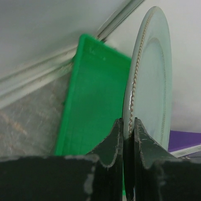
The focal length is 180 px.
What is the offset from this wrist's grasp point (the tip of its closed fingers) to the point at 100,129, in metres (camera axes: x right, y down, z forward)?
(-0.024, 0.057, 0.335)

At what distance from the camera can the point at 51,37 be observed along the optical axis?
0.433 meters

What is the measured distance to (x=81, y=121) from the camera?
462 mm

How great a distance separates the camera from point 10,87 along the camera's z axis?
1.419ft

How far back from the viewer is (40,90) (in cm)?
43.8

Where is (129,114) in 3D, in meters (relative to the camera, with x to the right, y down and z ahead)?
(0.018, 0.009, 0.110)

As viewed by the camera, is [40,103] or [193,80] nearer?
[40,103]

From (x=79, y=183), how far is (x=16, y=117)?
0.398 m

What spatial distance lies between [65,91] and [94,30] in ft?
0.710

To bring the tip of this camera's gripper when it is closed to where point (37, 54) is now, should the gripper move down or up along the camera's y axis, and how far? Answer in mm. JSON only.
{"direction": "up", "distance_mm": 133}

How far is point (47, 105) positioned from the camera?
0.437m

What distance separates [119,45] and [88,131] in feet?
1.011

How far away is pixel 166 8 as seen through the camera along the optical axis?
43.5cm

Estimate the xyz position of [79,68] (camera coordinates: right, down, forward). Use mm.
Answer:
(-53, -87, 507)

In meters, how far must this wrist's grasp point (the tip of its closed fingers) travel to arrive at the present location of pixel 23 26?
0.282

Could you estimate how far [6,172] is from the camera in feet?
0.118

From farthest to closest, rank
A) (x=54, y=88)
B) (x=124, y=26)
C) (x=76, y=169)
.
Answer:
(x=124, y=26) > (x=54, y=88) > (x=76, y=169)

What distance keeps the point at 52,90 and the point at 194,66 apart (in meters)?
0.376

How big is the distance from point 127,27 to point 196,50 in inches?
8.61

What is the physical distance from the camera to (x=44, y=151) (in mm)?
403

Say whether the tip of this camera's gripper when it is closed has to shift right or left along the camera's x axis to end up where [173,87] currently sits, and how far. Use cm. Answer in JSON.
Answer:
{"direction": "right", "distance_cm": 20.8}

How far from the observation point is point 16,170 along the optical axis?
0.036 metres

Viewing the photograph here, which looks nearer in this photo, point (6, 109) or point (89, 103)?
point (6, 109)

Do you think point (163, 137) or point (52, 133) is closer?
point (163, 137)

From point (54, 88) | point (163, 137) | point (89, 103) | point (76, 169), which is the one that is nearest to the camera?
point (76, 169)

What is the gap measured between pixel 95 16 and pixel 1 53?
226 millimetres

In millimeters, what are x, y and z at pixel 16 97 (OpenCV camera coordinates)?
(-172, -8, 412)
